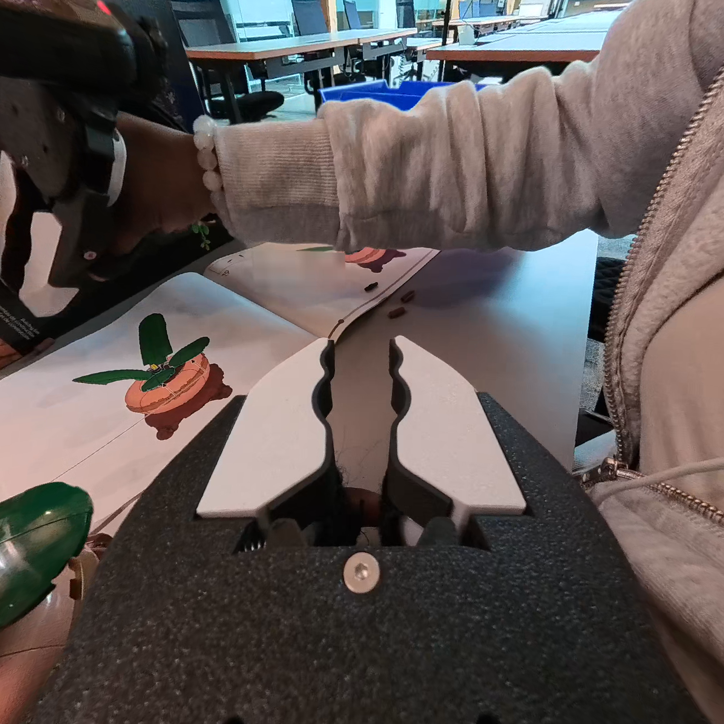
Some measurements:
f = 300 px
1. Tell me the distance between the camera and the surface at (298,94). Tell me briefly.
It's roughly 444.3 centimetres from the lens.
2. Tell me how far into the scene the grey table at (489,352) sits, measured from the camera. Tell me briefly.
Approximately 23.0 centimetres.
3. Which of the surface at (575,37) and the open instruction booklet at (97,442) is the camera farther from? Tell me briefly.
The surface at (575,37) is the more distant one.
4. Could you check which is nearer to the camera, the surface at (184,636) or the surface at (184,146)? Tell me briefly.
The closer one is the surface at (184,636).
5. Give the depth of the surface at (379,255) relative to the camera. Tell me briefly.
That's 33.1 centimetres.
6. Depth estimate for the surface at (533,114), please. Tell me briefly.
19.9 centimetres.
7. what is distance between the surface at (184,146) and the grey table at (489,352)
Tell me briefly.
I get 24.7 centimetres.
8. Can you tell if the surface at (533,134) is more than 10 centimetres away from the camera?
yes
